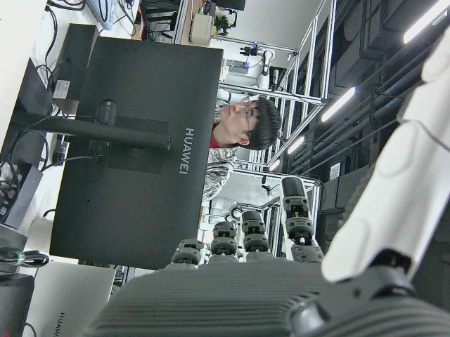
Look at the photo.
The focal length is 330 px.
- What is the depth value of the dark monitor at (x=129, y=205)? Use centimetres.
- Looks like 71.2 cm.
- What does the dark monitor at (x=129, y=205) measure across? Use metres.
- Probably around 0.314 m.
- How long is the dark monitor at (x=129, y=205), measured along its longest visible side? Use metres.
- 0.524 m, roughly.
